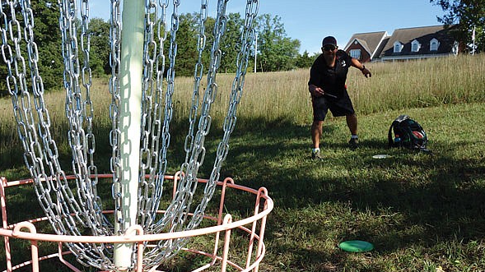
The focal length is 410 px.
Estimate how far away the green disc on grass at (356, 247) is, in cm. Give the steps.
Edges: (338, 246), (373, 246)
Actual size ≈ 24.7 cm
Apparent size = 373 - 338 = 35 px
Depth = focal length * actual size / apparent size = 410 * 24.7 / 35 = 289.3 cm
